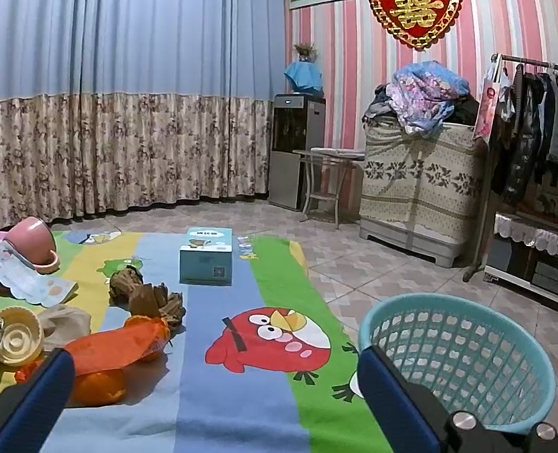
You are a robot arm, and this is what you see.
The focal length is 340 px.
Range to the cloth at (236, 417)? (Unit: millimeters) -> 225 mm
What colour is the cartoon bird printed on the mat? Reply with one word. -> Red
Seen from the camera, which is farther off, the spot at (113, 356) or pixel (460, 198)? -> pixel (460, 198)
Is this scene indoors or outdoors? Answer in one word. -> Indoors
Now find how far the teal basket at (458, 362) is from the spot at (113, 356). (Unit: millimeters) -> 443 mm
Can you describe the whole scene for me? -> A colourful striped mat with cartoon characters holds a small blue box, a plastic basket, crumpled brown items, something orange and a pinkish cup lying on its side. Behind it is a tiled room with long blue and floral curtains, a tall dark appliance that looks like a water dispenser, and a small side table. On the right, clothes hang from a rack and fabrics are piled on a cloth-covered object, with a red and gold decoration on the striped pink wall above.
